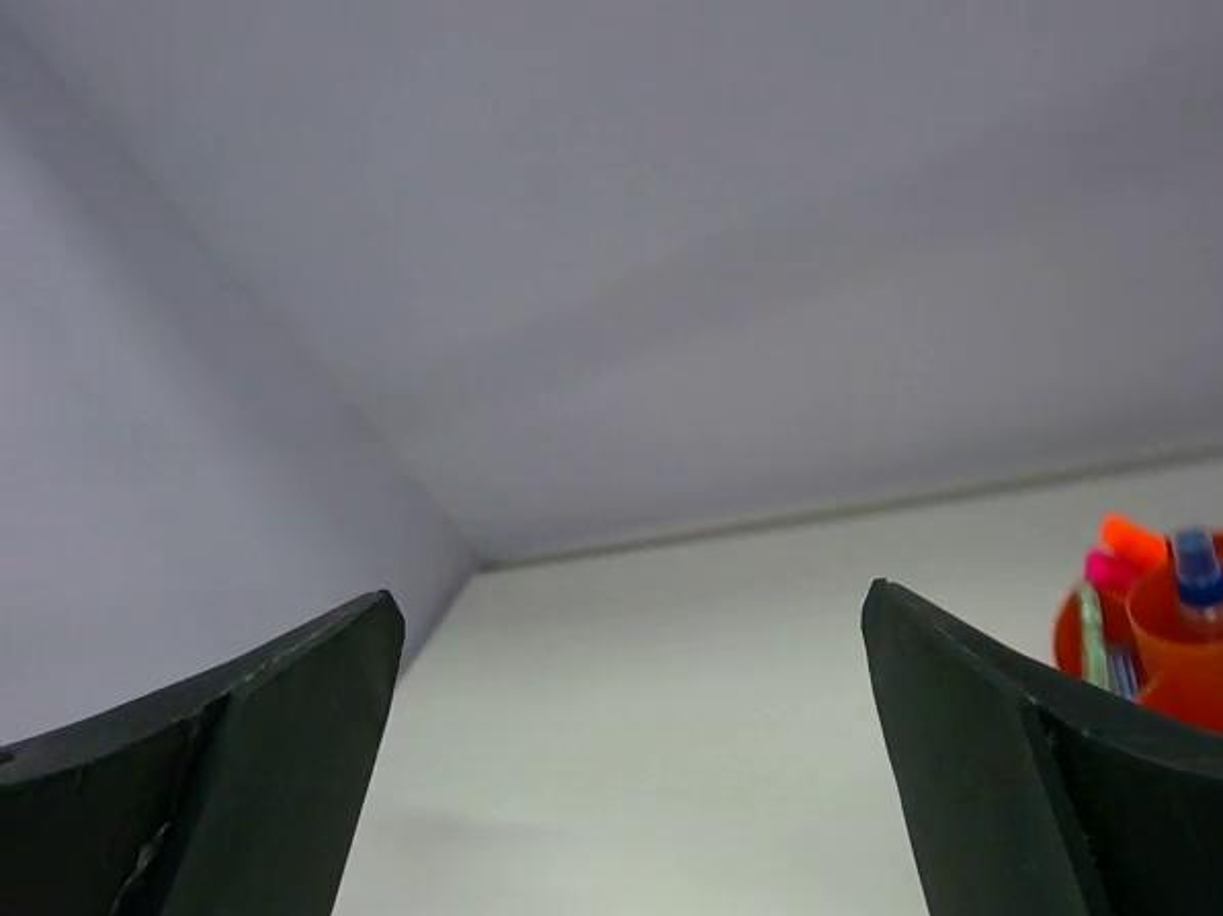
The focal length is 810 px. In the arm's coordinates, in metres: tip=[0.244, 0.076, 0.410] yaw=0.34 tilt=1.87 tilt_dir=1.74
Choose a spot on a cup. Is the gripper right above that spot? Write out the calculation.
Cup: pixel (1205, 660)
Where the gripper would land: below the image
Gap right in the image ≈ 0.147 m
Gap up in the image ≈ 0.173 m
Image right, in the arm's axes = (cos(yaw), sin(yaw)) = (cos(0.34), sin(0.34)) = (0.943, 0.333)
Image up, in the arm's axes = (-sin(yaw), cos(yaw)) = (-0.333, 0.943)
Move = gap right * image right + gap up * image up = 0.147 * (0.943, 0.333) + 0.173 * (-0.333, 0.943) = (0.081, 0.212) m
Goal = tip + move = (0.244, 0.076) + (0.081, 0.212) = (0.325, 0.288) m
Length of the move = sqrt(0.081^2 + 0.212^2) = 0.227 m
Lined up (within 0.02 m)? 0.227 >= 0.02, so no
